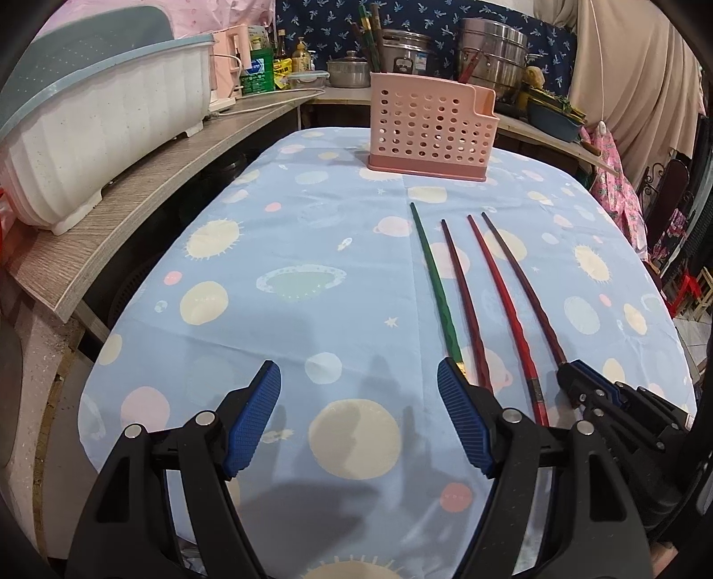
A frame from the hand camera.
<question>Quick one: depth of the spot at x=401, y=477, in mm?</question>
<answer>128 mm</answer>
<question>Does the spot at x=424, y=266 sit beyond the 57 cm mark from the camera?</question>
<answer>no</answer>
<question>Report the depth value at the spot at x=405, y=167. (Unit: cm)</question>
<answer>36.7 cm</answer>
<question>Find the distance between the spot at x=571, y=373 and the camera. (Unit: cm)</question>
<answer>14.8 cm</answer>
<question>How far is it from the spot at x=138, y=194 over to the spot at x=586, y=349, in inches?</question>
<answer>19.0 in</answer>
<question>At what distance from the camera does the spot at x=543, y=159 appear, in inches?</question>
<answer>28.9 in</answer>
